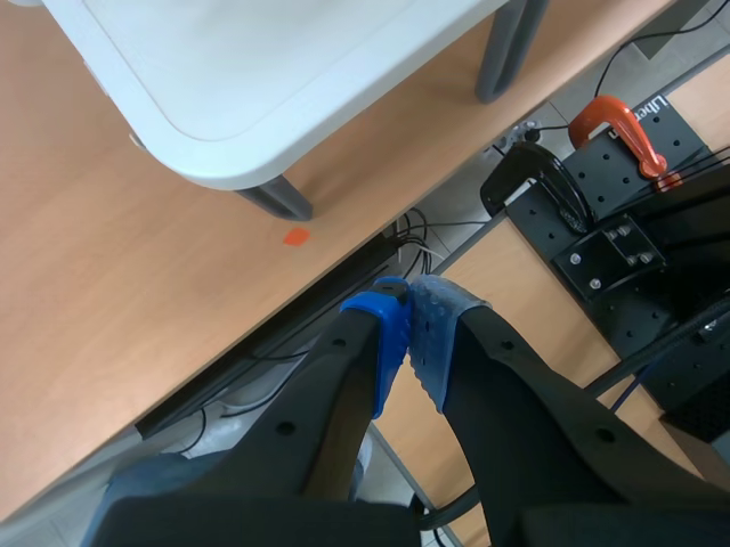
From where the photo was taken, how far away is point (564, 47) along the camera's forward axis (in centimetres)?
46.9

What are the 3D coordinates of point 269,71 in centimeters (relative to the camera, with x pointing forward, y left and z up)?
(26.4, 5.8, 12.5)

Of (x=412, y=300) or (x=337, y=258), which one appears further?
(x=337, y=258)

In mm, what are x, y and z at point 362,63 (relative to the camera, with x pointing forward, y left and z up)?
(262, 4, 129)

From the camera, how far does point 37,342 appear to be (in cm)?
50.8

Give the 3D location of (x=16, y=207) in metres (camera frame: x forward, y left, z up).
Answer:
(0.522, 0.414, 0.088)

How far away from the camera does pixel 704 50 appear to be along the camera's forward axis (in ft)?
3.773

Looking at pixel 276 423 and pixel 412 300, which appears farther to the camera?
pixel 412 300

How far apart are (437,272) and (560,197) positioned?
0.140m

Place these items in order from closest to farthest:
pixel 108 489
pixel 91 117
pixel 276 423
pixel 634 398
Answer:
1. pixel 276 423
2. pixel 634 398
3. pixel 91 117
4. pixel 108 489

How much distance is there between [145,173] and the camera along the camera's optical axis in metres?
0.513

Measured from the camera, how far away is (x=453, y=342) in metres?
0.106

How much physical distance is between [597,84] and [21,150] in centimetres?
124.0

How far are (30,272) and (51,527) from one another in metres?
0.957

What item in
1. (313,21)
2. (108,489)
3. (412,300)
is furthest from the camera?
(108,489)

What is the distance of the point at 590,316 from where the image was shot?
1.449 ft

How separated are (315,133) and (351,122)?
0.235 meters

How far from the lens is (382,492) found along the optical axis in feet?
3.750

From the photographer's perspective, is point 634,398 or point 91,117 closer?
point 634,398

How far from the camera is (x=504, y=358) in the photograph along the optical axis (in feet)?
0.283

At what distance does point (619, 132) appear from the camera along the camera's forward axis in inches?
17.28

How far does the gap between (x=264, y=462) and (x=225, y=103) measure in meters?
0.248
